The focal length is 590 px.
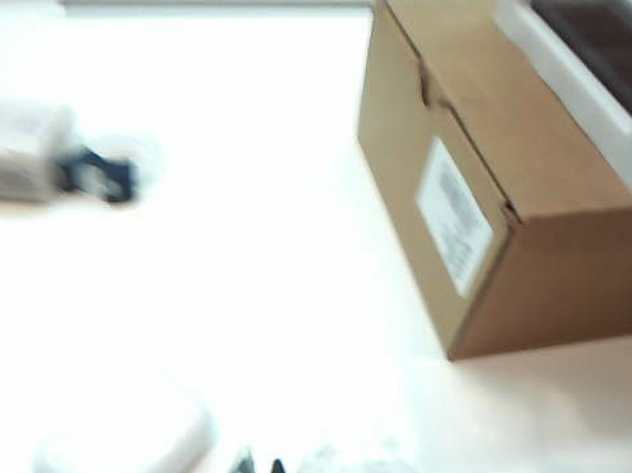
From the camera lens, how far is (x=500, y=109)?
246 millimetres

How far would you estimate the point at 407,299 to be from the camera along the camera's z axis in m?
0.287

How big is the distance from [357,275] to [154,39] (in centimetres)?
25.4

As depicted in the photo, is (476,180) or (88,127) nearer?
(476,180)

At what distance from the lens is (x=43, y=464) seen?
0.659 feet

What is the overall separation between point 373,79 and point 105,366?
20.1 cm

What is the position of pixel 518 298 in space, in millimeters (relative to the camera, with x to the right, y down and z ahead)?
(80, 24, 235)

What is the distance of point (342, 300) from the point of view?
28.2cm

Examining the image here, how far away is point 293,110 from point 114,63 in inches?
5.00

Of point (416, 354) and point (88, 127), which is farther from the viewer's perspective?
point (88, 127)

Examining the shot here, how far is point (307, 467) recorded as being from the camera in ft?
0.736

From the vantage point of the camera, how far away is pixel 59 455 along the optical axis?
20.1 cm

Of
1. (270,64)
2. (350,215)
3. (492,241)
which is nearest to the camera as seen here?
(492,241)

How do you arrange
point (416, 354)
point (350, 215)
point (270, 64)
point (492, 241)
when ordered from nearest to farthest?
point (492, 241) → point (416, 354) → point (350, 215) → point (270, 64)

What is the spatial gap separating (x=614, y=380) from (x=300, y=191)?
0.181 metres

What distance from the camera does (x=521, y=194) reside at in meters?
0.210

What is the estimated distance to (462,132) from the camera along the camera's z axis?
23.8 cm

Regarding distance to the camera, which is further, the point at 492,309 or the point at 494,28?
the point at 494,28

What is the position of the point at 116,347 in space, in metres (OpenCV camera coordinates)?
(-0.084, 0.047, 0.251)

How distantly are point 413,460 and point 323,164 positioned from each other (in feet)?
0.596

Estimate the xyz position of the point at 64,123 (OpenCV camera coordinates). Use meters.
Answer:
(-0.131, -0.059, 0.313)

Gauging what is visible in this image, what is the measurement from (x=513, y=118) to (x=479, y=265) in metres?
0.063

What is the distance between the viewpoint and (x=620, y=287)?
249 mm
